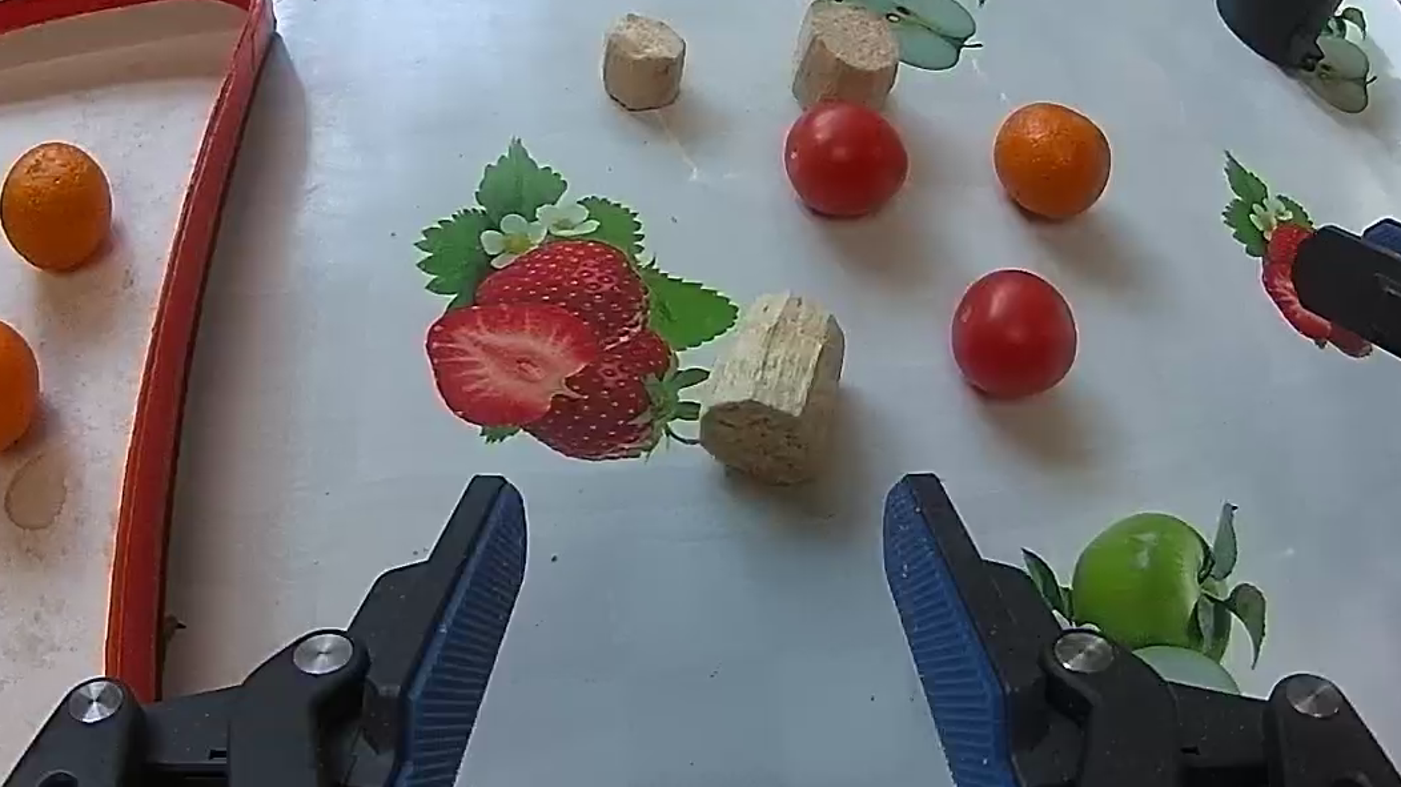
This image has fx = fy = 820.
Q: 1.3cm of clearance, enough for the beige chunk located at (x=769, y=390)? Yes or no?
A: no
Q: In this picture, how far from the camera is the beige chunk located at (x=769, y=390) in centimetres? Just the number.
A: 16.6
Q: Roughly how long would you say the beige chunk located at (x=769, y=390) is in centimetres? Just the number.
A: 4.1
